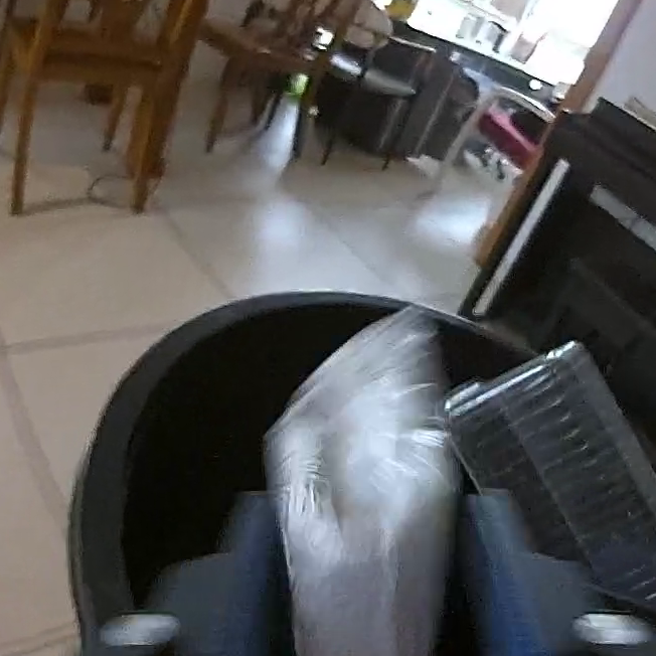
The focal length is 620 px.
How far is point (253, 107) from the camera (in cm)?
275.0
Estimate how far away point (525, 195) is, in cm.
176.9
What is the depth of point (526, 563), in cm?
9.5
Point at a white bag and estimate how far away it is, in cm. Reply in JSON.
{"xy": [388, 588], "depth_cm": 9.6}
